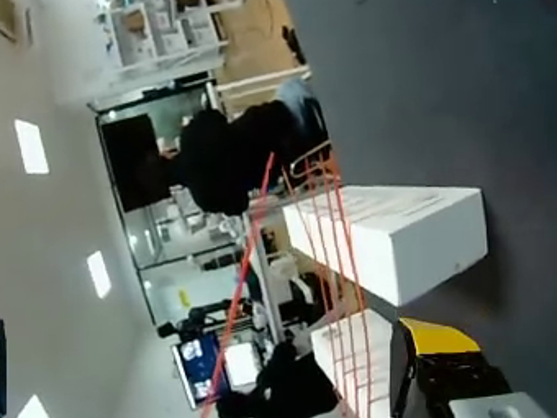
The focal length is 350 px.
Operator: depth of the point at (423, 41)
Measure in m. Round it.
Robot: 0.3 m
Operator: the camera and the point at (38, 251) less than 1.4 m apart? Return a boolean.
Robot: false
Operator: How do the block at (387, 238) and the point at (5, 308) compare, which is closer to the camera?
Robot: the block at (387, 238)
Operator: How much deeper does the point at (167, 248) sit in the image than the point at (48, 369) (m)? Round it.
Robot: 3.6 m
Operator: Who's closer to the camera, the point at (333, 223) or the point at (138, 127)?
Robot: the point at (333, 223)
